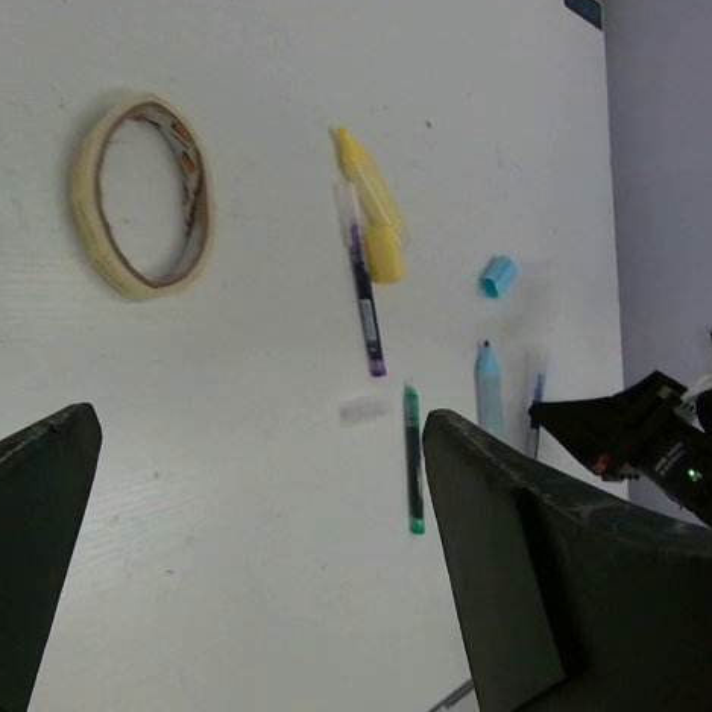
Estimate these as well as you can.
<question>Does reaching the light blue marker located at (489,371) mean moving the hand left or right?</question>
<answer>right</answer>
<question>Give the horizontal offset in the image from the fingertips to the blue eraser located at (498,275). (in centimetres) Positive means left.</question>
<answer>-20.0</answer>
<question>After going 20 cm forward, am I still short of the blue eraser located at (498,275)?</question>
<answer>Yes.</answer>
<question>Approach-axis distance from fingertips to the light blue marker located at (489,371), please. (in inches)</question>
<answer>9.5</answer>
